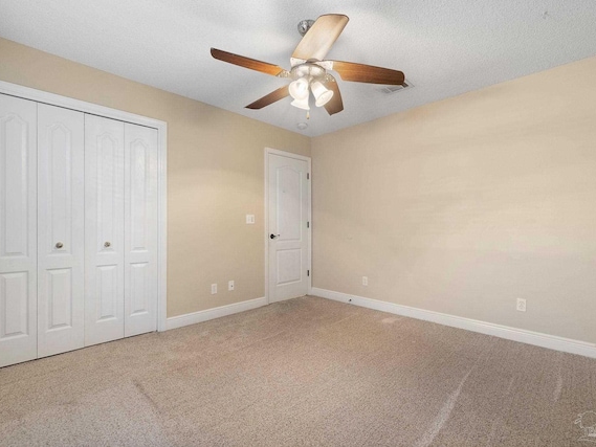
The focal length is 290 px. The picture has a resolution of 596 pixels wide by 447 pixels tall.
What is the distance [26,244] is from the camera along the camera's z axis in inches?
90.2

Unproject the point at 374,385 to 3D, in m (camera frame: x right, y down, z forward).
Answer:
(0.53, 1.12, 1.97)

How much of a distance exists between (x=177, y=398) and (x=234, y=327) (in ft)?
4.17

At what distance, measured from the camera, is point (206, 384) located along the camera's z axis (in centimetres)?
199

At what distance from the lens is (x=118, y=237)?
2763 millimetres

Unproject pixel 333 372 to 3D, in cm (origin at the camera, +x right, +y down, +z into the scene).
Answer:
(27, 112, 215)

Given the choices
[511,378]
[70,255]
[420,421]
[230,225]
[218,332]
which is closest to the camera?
[420,421]

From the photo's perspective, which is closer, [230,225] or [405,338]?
[405,338]

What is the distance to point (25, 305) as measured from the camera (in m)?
2.29

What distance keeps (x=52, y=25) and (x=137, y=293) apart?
7.52ft

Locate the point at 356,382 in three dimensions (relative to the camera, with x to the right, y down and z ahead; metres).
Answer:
(0.41, 1.12, 2.01)

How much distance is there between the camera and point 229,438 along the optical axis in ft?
4.87

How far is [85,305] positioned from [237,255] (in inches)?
63.1

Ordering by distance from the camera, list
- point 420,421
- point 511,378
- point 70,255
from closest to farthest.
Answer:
point 420,421 → point 511,378 → point 70,255

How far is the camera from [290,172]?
4.28 metres

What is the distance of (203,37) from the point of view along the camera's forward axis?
7.12 ft

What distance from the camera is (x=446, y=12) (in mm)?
1881

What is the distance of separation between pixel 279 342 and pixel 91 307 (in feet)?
5.73

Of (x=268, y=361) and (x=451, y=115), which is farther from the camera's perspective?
(x=451, y=115)

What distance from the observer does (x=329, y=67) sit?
1909 millimetres

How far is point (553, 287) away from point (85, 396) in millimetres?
3751

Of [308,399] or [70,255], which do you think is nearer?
[308,399]

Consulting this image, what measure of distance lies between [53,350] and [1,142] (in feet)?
5.62
